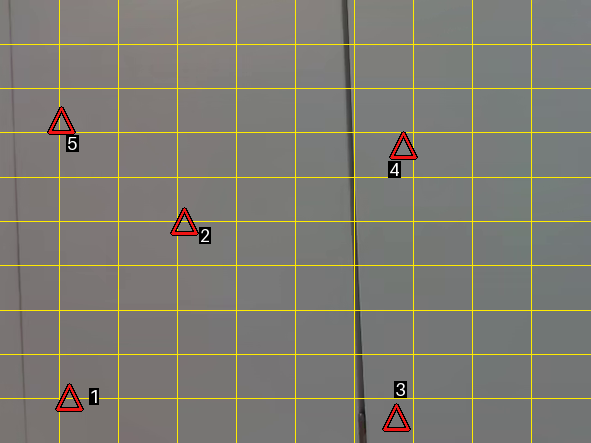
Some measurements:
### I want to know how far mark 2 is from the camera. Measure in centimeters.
The depth is 45.6 centimetres.

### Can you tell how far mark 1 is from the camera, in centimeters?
Looks like 55.2 centimetres.

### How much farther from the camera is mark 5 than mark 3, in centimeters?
Mark 5 sits 15.9 centimetres further back.

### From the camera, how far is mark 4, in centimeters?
I'd estimate 35.9 centimetres.

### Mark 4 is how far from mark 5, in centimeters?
It's about 33.8 centimetres.

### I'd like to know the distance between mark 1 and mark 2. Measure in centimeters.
roughly 23.6 centimetres

